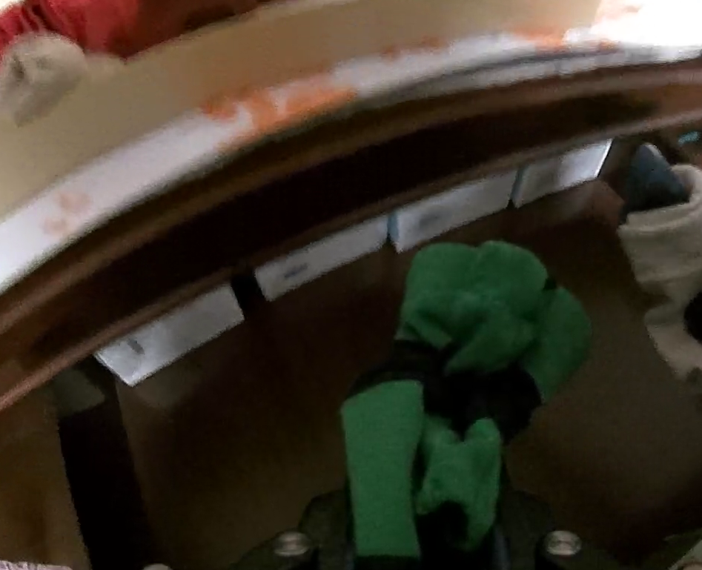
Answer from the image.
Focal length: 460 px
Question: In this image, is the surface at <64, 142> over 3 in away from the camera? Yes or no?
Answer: Yes

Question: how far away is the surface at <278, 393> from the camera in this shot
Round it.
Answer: 26 cm

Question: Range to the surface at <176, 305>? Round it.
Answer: 18 cm

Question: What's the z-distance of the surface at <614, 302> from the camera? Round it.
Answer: 27 cm

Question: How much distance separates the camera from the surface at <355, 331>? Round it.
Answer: 28 cm

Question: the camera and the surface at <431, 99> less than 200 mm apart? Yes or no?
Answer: Yes

